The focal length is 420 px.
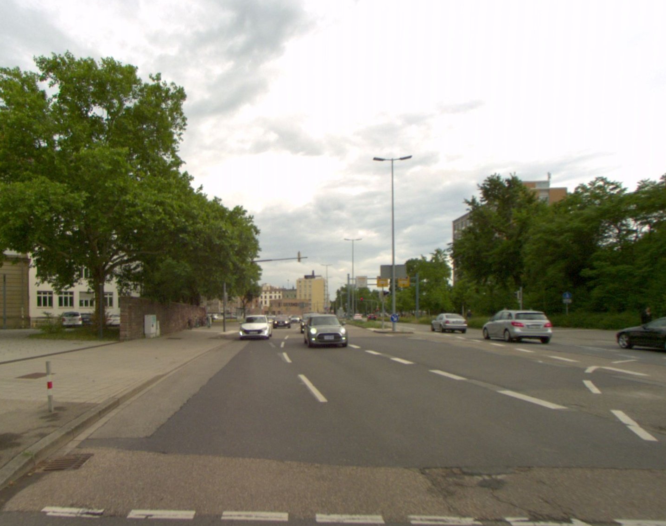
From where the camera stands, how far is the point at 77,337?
20.3 m

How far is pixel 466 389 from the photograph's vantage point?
9.26m

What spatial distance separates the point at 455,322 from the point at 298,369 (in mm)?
21461

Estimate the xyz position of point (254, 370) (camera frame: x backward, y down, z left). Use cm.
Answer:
(-1152, 306, 230)

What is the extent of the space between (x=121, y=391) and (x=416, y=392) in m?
6.04

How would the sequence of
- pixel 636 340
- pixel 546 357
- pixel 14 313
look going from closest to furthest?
pixel 546 357, pixel 636 340, pixel 14 313

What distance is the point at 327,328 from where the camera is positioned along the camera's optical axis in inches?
746

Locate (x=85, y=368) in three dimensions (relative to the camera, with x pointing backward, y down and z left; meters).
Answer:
(-10.87, 2.99, 7.22)

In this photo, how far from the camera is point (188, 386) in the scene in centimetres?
908

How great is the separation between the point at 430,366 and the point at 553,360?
4.37m

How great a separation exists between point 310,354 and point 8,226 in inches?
546

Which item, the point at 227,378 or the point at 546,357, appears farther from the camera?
the point at 546,357

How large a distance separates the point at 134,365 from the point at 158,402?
546cm

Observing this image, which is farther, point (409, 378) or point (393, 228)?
point (393, 228)

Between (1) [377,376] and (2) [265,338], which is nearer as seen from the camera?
(1) [377,376]

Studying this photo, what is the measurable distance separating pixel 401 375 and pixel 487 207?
49141 millimetres

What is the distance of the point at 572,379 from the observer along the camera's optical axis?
10635mm

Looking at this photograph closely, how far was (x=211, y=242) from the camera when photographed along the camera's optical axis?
22.3m

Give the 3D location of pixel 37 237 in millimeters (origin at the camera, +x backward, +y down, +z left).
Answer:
(-17488, -1306, 13619)

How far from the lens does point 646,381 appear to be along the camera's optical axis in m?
10.5

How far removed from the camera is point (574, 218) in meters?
43.8

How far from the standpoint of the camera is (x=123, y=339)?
19.6m

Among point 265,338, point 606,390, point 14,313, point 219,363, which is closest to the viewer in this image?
point 606,390
